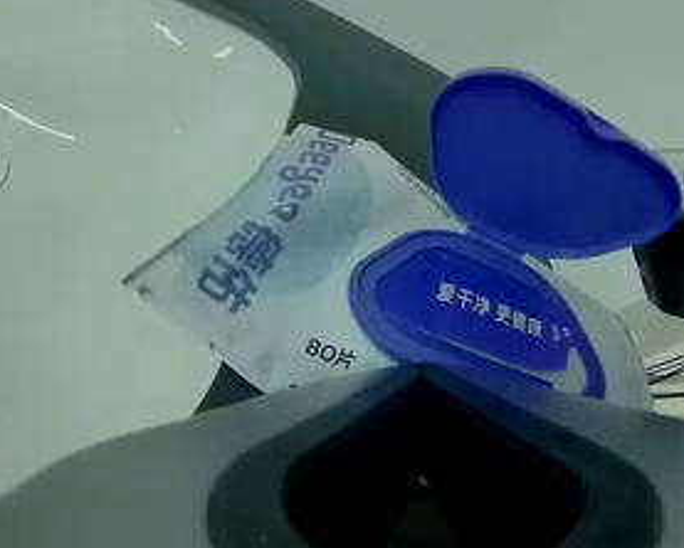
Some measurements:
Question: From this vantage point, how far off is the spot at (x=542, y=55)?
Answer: The spot at (x=542, y=55) sits about 12.3 inches away.

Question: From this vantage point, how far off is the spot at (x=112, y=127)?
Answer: The spot at (x=112, y=127) sits about 10.0 inches away.

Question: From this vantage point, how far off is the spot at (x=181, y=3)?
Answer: The spot at (x=181, y=3) sits about 8.5 inches away.

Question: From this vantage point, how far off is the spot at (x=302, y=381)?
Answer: The spot at (x=302, y=381) sits about 4.7 inches away.

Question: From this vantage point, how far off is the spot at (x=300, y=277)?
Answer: The spot at (x=300, y=277) sits about 4.6 inches away.

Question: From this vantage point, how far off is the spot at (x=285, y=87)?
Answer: The spot at (x=285, y=87) sits about 8.4 inches away.

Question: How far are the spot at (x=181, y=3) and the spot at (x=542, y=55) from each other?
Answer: Roughly 13.7 inches.

